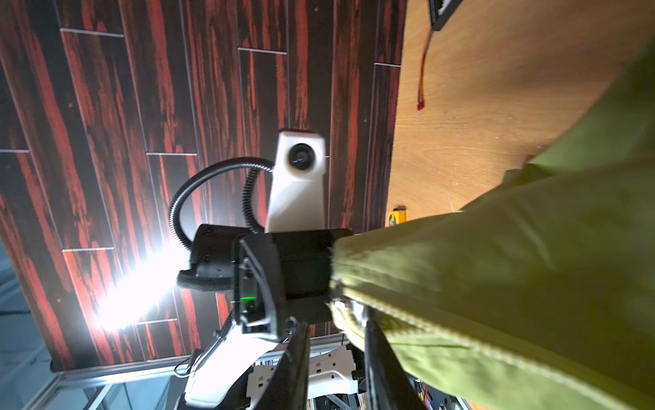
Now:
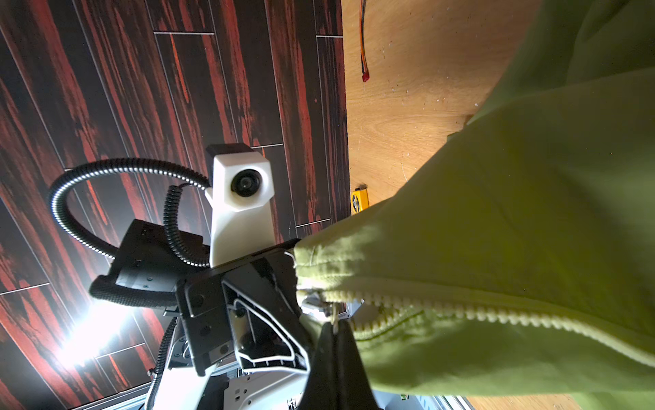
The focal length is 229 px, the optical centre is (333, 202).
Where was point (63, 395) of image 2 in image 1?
[102, 351]
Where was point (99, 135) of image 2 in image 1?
[178, 127]
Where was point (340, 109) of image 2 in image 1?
[386, 131]
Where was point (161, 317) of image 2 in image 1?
[195, 297]
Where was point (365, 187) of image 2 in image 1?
[405, 208]
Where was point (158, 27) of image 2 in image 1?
[242, 44]
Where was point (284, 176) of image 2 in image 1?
[325, 186]
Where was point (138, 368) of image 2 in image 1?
[167, 341]
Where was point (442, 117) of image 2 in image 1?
[499, 154]
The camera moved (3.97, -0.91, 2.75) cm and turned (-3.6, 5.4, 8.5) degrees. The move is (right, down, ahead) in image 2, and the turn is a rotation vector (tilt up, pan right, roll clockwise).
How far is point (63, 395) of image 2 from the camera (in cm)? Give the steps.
Match in image 1: (102, 351)
Lens distortion: small, but non-square pixels can throw off triangulation
Estimated depth ≈ 60.0 cm
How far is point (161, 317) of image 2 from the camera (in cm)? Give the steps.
Match in image 1: (195, 297)
Lens distortion: small, but non-square pixels can throw off triangulation
Estimated depth ≈ 62.4 cm
